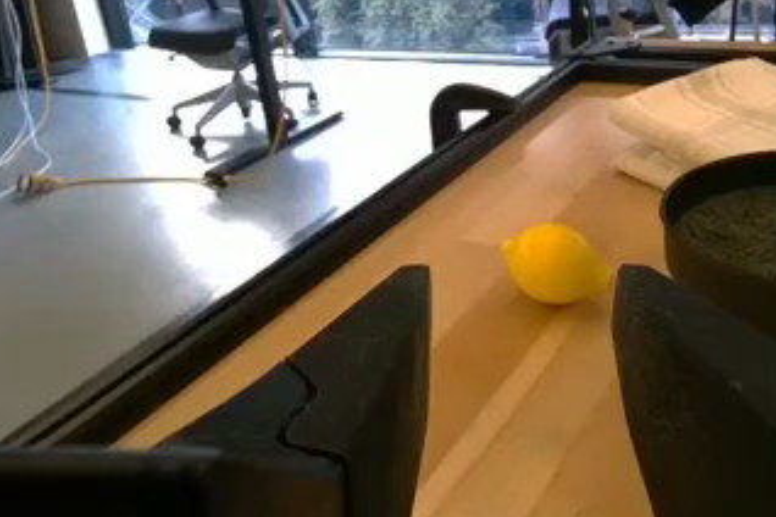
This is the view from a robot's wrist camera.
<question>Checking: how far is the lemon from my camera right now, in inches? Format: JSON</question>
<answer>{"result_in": 16.5}</answer>
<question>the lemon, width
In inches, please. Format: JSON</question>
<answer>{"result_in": 2.0}</answer>
